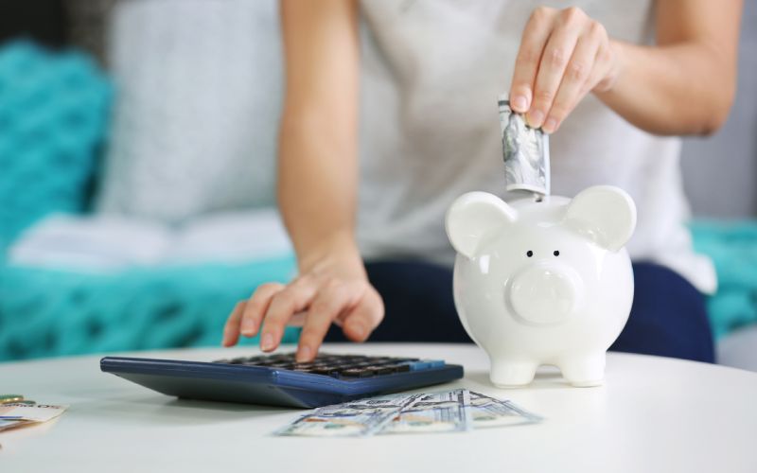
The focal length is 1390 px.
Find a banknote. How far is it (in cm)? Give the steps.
Pixel: (350, 416)
Edge pixels: (276, 433), (422, 395)
Apparent span = sqrt((422 - 276)^2 + (433 - 395)^2) = 151 px
True span ≈ 8.4 cm
Depth = focal length * true span / apparent span = 1390 * 8.4 / 151 = 77.3 cm
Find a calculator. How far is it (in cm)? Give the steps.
Pixel: (285, 378)
Edge pixels: (103, 370), (461, 376)
Apparent span = sqrt((461 - 103)^2 + (376 - 370)^2) = 358 px
True span ≈ 21.2 cm
Depth = focal length * true span / apparent span = 1390 * 21.2 / 358 = 82.3 cm
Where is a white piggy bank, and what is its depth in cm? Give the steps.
Pixel: (544, 280)
Edge pixels: (533, 378), (542, 201)
Apparent span = sqrt((542 - 533)^2 + (378 - 201)^2) = 177 px
True span ≈ 10.9 cm
Depth = focal length * true span / apparent span = 1390 * 10.9 / 177 = 85.6 cm
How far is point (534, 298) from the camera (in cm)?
83.7
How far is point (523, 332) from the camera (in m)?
0.853
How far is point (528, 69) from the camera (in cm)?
89.4
